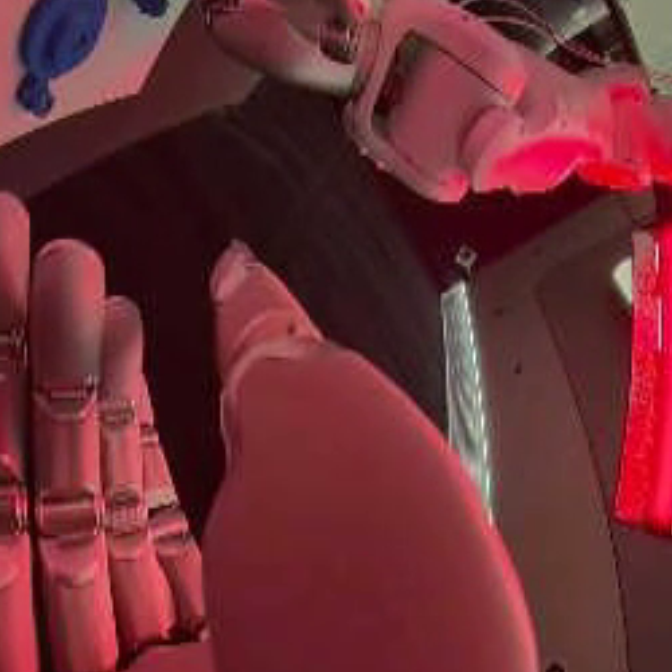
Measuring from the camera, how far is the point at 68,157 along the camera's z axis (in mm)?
294

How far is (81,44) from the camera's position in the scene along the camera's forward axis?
0.555 feet

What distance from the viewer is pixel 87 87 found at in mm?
234

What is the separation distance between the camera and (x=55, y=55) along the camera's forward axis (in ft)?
0.506

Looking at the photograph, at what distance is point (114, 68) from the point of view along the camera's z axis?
25.2 centimetres

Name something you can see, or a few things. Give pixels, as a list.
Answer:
- blue disc (60,25)
